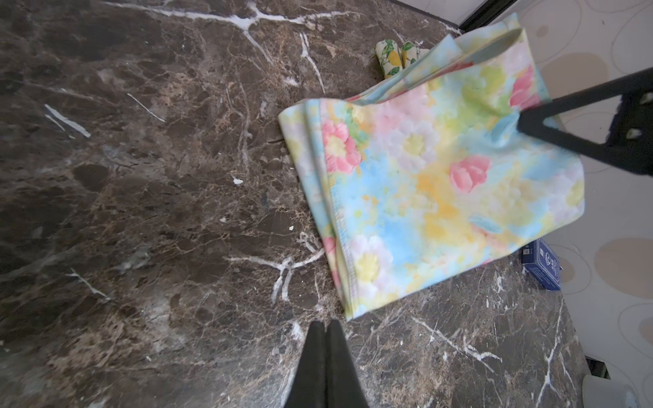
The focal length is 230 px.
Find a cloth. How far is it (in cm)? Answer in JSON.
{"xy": [432, 189], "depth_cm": 21.8}
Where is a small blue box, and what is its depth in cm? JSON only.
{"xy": [540, 261], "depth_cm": 38.0}
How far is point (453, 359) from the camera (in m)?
0.261
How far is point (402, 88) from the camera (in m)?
0.222
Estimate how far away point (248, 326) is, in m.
0.166
